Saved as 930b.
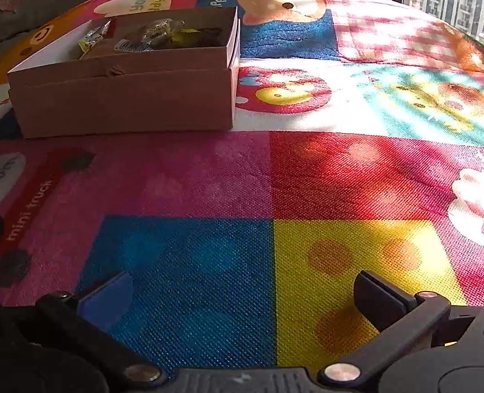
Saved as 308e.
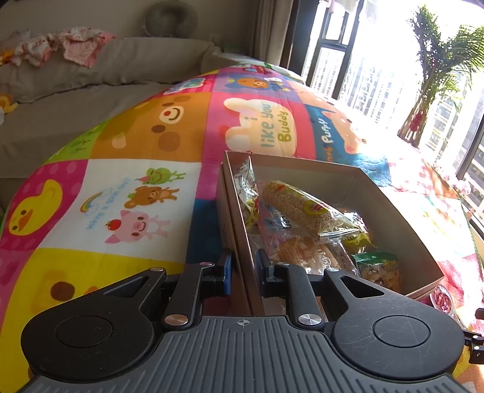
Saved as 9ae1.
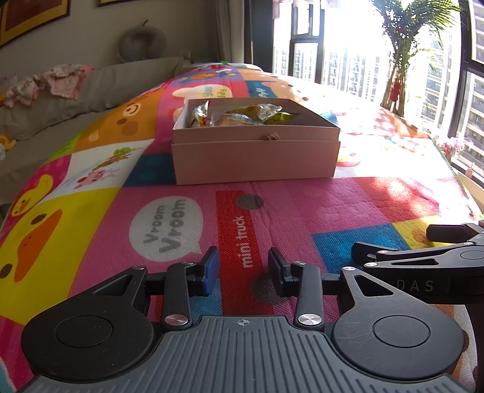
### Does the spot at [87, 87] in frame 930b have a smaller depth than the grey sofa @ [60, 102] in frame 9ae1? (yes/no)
yes

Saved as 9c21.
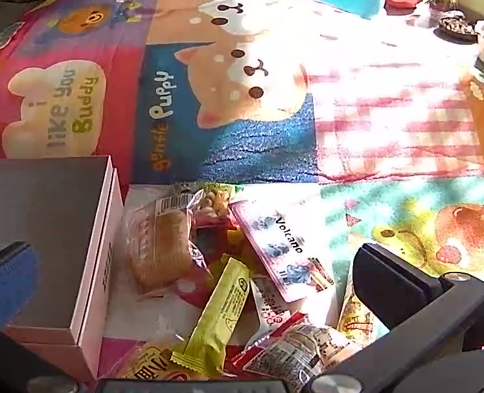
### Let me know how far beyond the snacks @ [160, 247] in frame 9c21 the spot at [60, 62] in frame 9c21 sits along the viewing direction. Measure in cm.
17.5 cm

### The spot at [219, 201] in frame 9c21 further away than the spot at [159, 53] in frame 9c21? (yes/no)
no

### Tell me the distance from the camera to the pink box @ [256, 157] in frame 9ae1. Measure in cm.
25.0 cm

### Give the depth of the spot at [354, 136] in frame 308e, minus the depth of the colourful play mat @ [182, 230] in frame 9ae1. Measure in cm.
24.6 cm

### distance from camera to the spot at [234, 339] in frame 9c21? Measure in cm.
36.8 cm

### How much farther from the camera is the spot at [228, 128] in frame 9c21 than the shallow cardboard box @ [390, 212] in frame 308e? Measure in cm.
29.7 cm

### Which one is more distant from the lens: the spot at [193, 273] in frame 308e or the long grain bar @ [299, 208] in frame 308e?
the long grain bar @ [299, 208] in frame 308e

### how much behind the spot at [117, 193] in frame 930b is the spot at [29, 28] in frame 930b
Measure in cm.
90.5 cm

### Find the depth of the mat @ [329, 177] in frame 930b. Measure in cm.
22.1 cm

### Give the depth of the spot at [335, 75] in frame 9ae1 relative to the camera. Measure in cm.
252.8 cm

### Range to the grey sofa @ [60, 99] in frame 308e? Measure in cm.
74.7 cm

